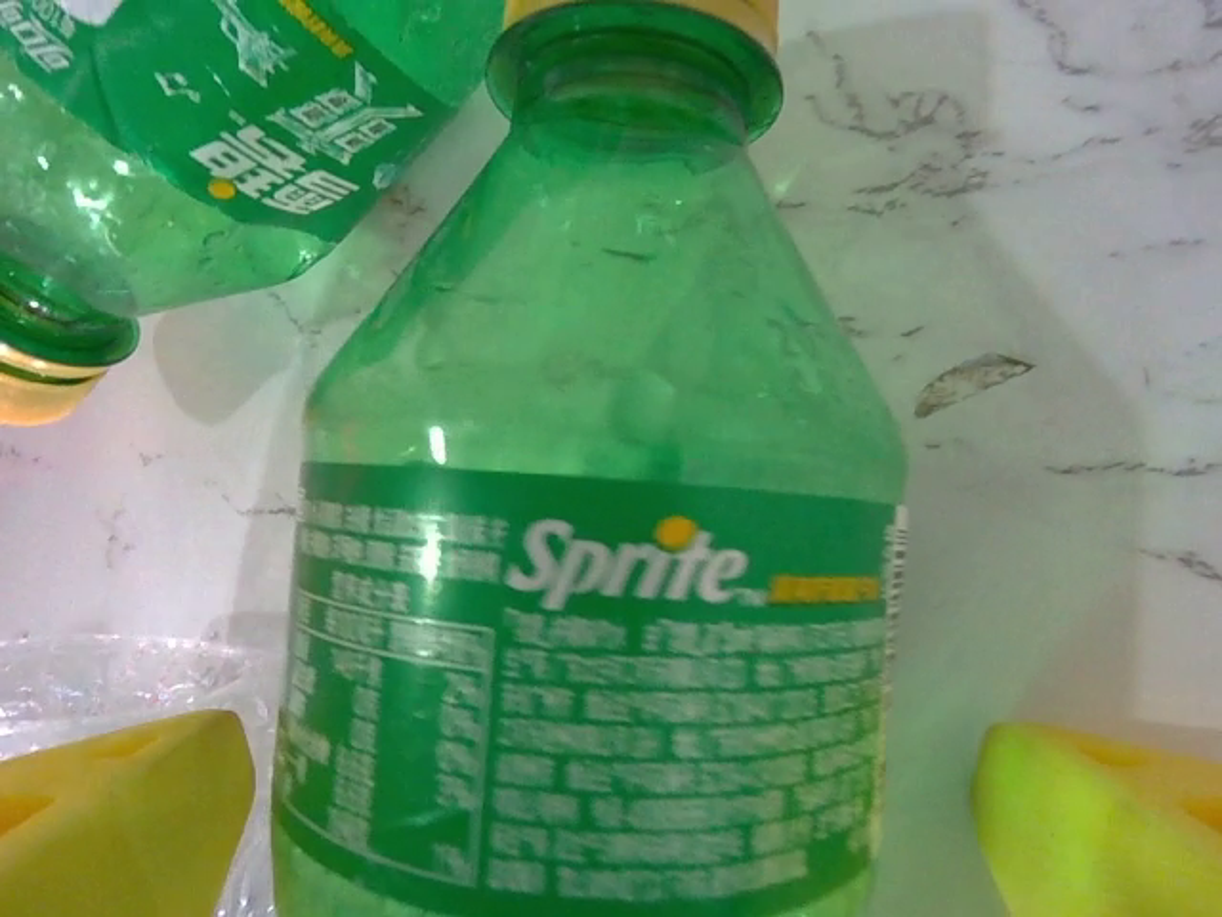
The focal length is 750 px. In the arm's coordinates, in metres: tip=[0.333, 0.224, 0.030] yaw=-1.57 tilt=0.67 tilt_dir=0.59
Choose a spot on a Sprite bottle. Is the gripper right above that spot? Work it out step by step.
Sprite bottle: at (604, 574)
Spot straight below the gripper: (615, 755)
Error right in the picture: about 0.015 m
Error up in the picture: about 0.023 m
Picture right, in the arm's axes = (cos(yaw), sin(yaw)) = (cos(-1.57), sin(-1.57)) = (0.001, -1.000)
Picture up, in the arm's axes = (-sin(yaw), cos(yaw)) = (1.000, 0.001)
Move = error right * picture right + error up * picture up = 0.015 * (0.001, -1.000) + 0.023 * (1.000, 0.001) = (0.023, -0.015) m
New position = tip + move = (0.333, 0.224) + (0.023, -0.015) = (0.356, 0.209) m
Distance to move = sqrt(0.023^2 + (-0.015)^2) = 0.027 m
Lined up (within 0.02 m)? 0.027 >= 0.02, so no
